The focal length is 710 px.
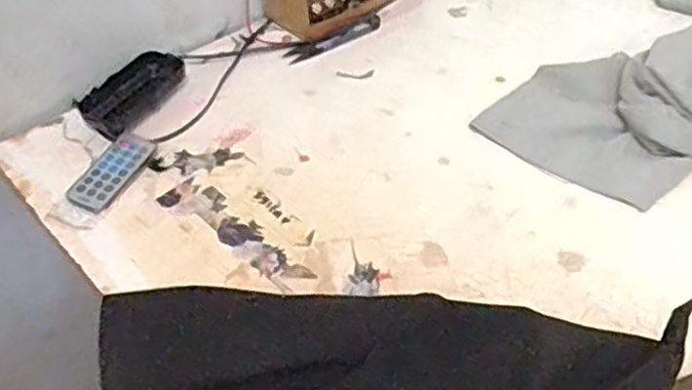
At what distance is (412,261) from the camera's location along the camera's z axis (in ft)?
1.772

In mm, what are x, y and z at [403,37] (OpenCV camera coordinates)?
(59, -163, 730)

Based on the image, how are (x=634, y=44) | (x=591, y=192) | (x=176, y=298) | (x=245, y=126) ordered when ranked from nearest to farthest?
(x=176, y=298) < (x=591, y=192) < (x=245, y=126) < (x=634, y=44)

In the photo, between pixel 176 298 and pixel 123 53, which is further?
pixel 123 53

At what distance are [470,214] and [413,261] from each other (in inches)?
2.63

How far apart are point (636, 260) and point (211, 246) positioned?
1.068ft

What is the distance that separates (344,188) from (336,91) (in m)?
0.128

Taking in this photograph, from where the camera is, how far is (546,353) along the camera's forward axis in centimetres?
41.8

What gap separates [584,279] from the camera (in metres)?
0.526

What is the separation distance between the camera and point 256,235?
0.561 m

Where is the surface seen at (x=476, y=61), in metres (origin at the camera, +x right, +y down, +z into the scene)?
(0.130, -0.133, 0.703)

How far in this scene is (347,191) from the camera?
58.9cm

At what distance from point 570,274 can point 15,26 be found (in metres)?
0.500

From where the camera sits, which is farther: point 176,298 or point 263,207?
point 263,207

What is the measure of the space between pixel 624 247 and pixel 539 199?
0.075 meters

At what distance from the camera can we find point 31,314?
0.784m

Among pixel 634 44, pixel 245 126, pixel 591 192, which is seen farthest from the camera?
pixel 634 44

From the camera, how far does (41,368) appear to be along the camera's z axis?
2.728 ft

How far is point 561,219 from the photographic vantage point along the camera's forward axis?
56.3 centimetres

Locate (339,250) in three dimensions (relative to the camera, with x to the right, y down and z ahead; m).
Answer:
(-0.005, 0.043, 0.548)

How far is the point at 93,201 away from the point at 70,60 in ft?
0.508

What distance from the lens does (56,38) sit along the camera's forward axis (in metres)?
0.638
